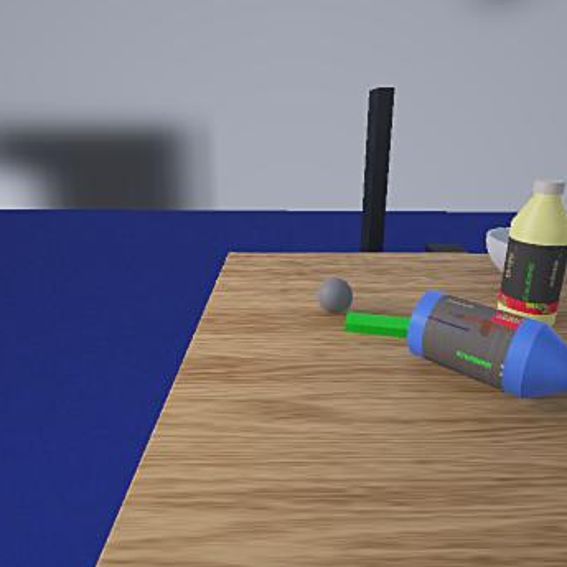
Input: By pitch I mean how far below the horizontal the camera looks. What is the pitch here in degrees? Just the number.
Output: 21
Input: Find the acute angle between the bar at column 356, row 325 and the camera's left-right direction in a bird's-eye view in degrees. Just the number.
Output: 13
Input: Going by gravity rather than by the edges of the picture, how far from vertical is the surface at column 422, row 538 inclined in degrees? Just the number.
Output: 90
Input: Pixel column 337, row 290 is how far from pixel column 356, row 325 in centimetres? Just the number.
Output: 5
